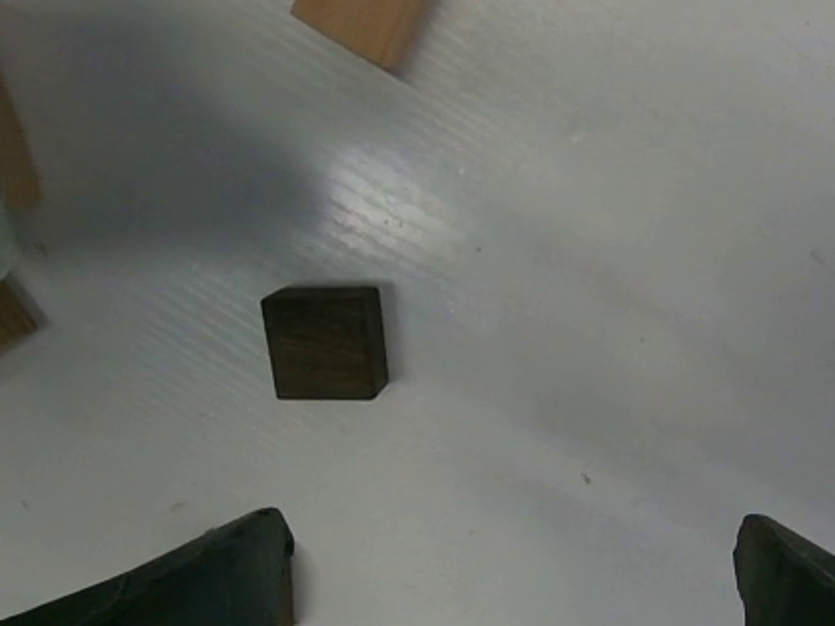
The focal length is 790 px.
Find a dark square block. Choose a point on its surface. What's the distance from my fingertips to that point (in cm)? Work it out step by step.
Where the fingertips would meet: pixel (508, 529), depth: about 14.9 cm
Dark square block: pixel (327, 345), depth: about 21.9 cm
Ahead = object depth - fingertip depth = 21.9 - 14.9 = 7.0 cm
Right of the fingertips: about -5.3 cm
Down from the fingertips: about -4.3 cm
Total distance = sqrt(ahead^2 + right^2 + down^2) = sqrt(7.0^2 + (-5.3)^2 + (-4.3)^2) = 9.8 cm
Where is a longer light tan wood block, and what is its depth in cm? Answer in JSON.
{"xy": [367, 1], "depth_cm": 18.4}
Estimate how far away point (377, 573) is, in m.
0.264
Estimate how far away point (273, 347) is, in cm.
22.2
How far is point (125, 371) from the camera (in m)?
0.246
